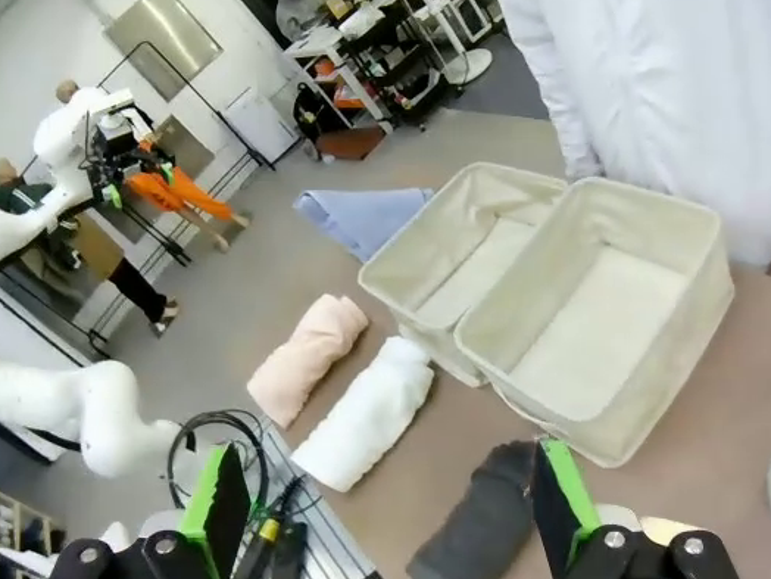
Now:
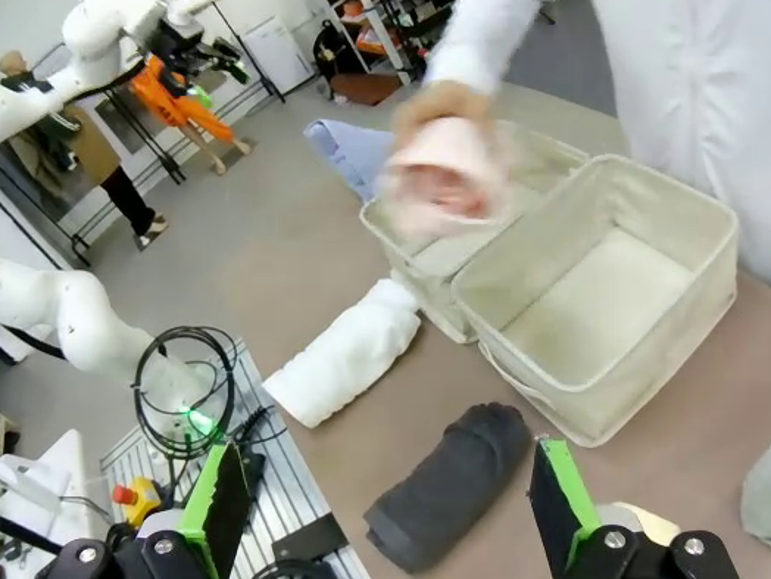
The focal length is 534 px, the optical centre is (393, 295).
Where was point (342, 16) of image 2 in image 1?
[315, 77]
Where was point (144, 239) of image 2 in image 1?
[160, 325]
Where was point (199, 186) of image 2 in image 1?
[205, 266]
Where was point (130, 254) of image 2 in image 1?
[148, 342]
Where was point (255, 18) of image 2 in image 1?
[232, 91]
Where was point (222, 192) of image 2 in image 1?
[229, 269]
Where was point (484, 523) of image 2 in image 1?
[523, 558]
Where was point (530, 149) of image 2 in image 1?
[511, 185]
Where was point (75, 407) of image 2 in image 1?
[115, 498]
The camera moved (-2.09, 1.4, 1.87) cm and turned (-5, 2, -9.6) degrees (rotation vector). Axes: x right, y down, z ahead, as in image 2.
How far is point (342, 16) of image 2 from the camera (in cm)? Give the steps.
Same point in image 1: (315, 77)
Lens distortion: too large to triangulate
Depth ≈ 322.0 cm
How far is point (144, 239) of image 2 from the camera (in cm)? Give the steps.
Same point in image 1: (160, 325)
Lens distortion: too large to triangulate
Depth ≈ 355.5 cm
